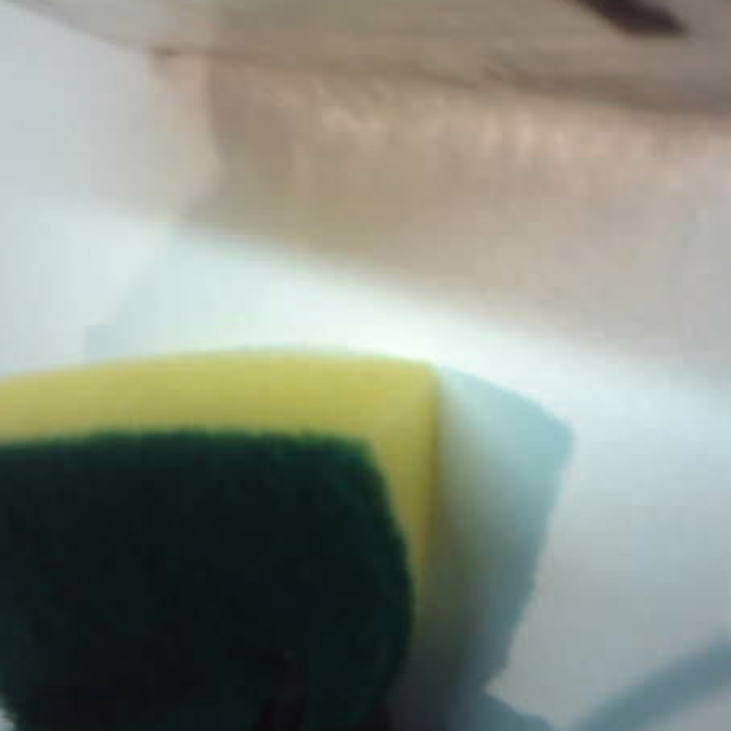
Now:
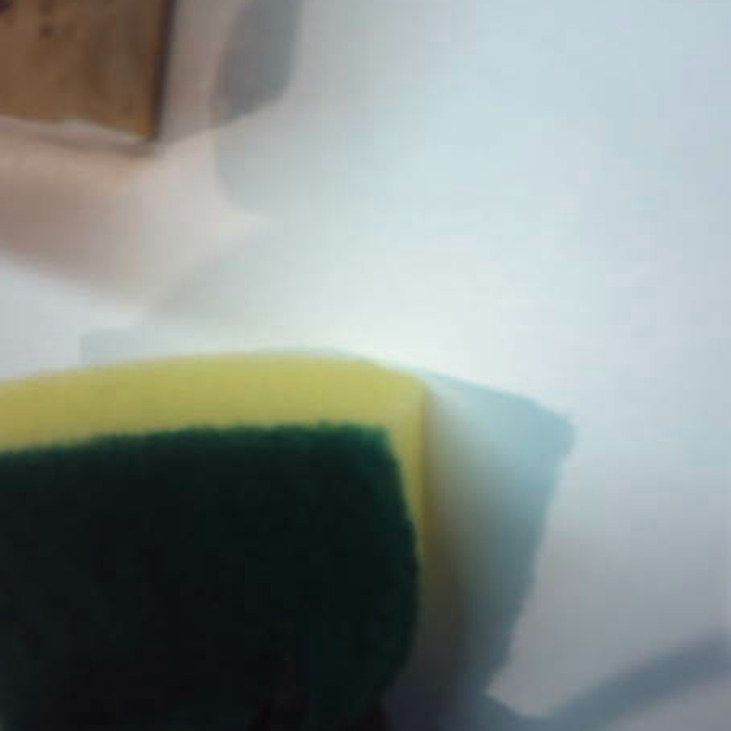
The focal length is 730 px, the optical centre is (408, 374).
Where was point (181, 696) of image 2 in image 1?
moved
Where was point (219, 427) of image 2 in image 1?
moved
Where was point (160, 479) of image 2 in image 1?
moved
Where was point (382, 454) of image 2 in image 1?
moved
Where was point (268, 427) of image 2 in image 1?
moved
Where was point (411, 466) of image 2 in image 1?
moved
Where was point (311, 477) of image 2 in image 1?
moved
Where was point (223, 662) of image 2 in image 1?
moved
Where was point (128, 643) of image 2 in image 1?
moved
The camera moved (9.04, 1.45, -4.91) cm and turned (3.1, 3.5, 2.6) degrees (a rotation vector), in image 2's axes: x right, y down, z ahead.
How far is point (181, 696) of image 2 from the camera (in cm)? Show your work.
In image 1: it moved, so can't triangulate
Depth ~ 12.1 cm
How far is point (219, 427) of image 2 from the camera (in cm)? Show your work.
In image 1: it moved, so can't triangulate
Depth ~ 11.0 cm
